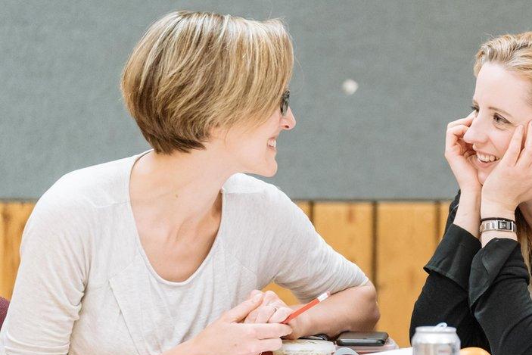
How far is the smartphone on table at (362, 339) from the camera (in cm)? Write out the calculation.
Opposite edges: (335, 340), (388, 338)
Actual span ~ 8.3 cm
Apparent span = sqrt((388 - 335)**2 + (340 - 338)**2) = 53 px
Focal length ~ 2190 px
Distance = focal length * actual span / apparent span = 2190 * 8.3 / 53 = 343.0 cm
